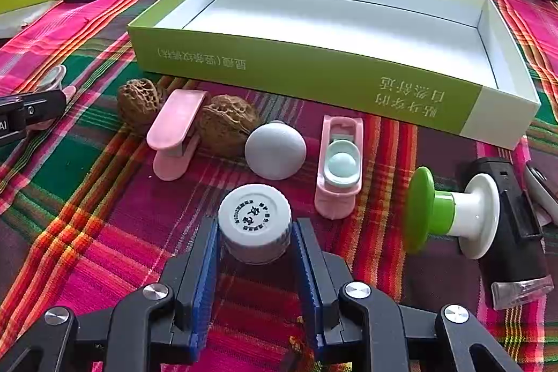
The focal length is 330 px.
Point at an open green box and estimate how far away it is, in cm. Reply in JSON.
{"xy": [307, 76], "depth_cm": 16.6}
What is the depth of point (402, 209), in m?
0.13
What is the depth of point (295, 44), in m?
0.15
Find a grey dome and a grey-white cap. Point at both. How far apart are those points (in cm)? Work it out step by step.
Grey dome: at (274, 149), depth ≈ 13.6 cm
Grey-white cap: at (254, 221), depth ≈ 11.5 cm
Offset across the image ≈ 2.6 cm
Depth offset = 13.6 - 11.5 = 2.1 cm
Distance = √(offset across the image² + depth offset²) = √(2.6² + 2.1²) = 3.3 cm
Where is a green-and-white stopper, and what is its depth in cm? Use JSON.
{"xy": [452, 213], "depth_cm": 10.1}
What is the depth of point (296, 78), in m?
0.17
